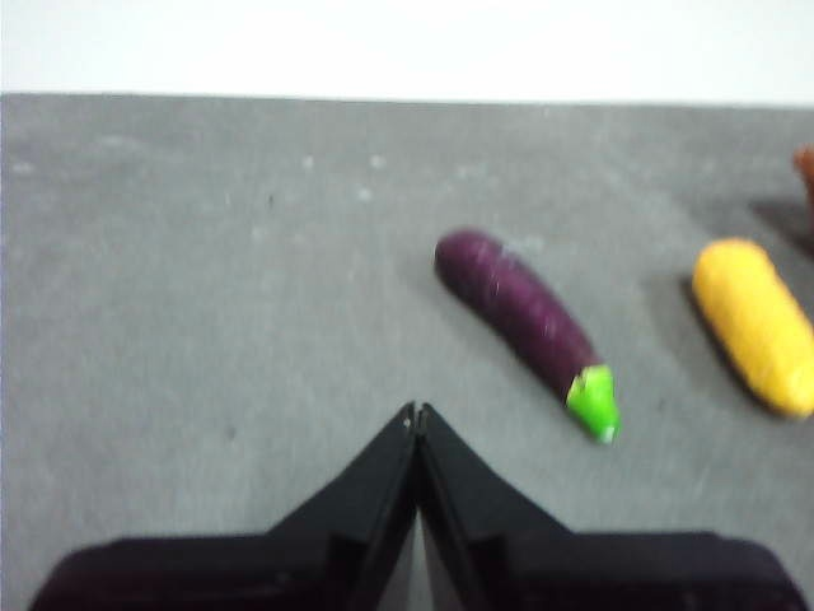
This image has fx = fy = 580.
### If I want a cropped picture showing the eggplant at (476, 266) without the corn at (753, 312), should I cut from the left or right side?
right

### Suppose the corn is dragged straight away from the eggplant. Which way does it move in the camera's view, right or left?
right

